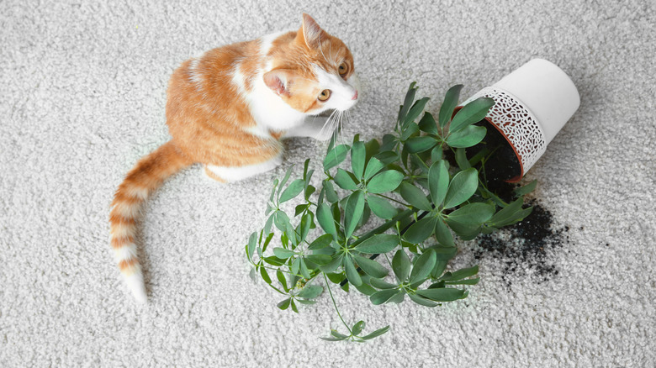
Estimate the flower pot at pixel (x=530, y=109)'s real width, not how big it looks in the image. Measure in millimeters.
Around 117 mm, I'd say.

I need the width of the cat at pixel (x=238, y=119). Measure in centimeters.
Just about 17.7 cm.

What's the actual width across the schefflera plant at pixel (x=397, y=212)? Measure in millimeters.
Somewhere near 304 mm.

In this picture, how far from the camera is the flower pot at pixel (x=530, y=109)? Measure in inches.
It's about 27.1 in away.

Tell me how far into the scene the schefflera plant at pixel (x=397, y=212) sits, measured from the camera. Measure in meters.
Depth: 0.623 m.

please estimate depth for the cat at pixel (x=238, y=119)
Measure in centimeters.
Depth: 70.5 cm.

